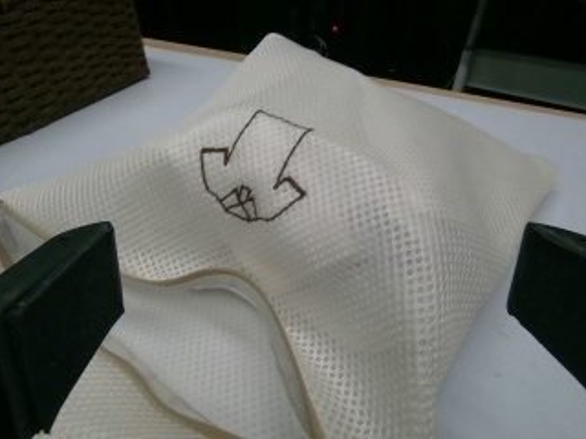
What depth would a depth sensor at the camera report for the point at <35, 48>? Give it in millimeters. A rough figure will do. Leave out the unit. 379
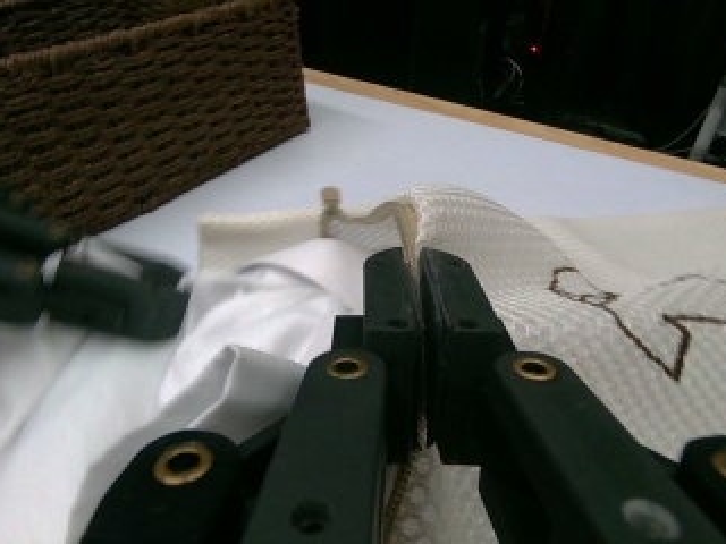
What depth would a depth sensor at the camera report for the point at <178, 225>? Give it in millimeters. A rough figure will do. Leave out the unit. 356
